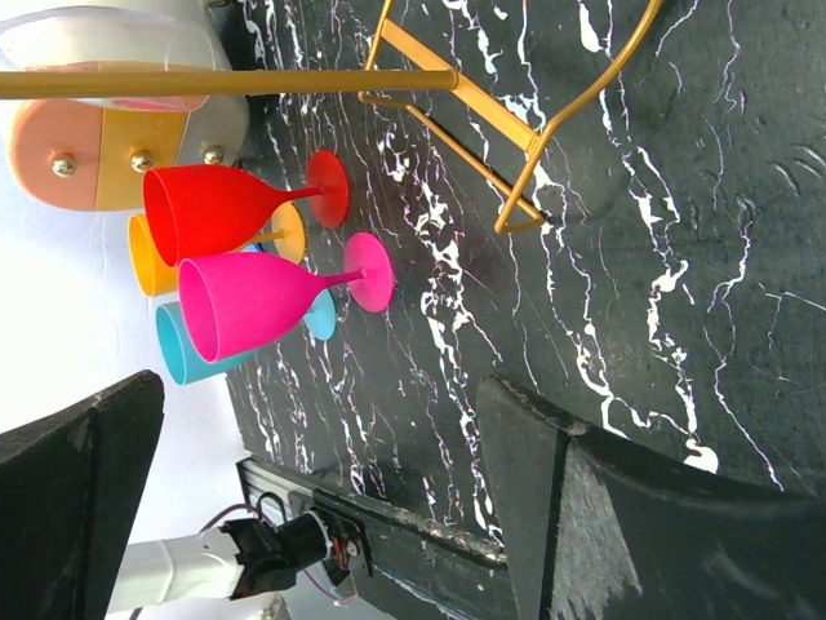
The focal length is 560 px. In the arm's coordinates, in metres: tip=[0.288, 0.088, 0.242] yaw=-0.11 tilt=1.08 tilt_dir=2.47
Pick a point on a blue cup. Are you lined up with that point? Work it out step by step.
Blue cup: at (187, 368)
Where the gripper would land if it went straight down: (732, 254)
Error right in the image ≈ -0.343 m
Error up in the image ≈ -0.164 m
Image right, in the arm's axes = (cos(yaw), sin(yaw)) = (cos(-0.11), sin(-0.11)) = (0.994, -0.110)
Image up, in the arm's axes = (-sin(yaw), cos(yaw)) = (0.110, 0.994)
Move = error right × image right + error up × image up = -0.343 × (0.994, -0.110) + (-0.164) × (0.110, 0.994) = (-0.359, -0.125) m
Target = tip + move = (0.288, 0.088) + (-0.359, -0.125) = (-0.071, -0.037) m
Distance to move = √((-0.359)² + (-0.125)²) = 0.380 m
Lined up (within 0.02 m)? 0.380 ≥ 0.02, so no
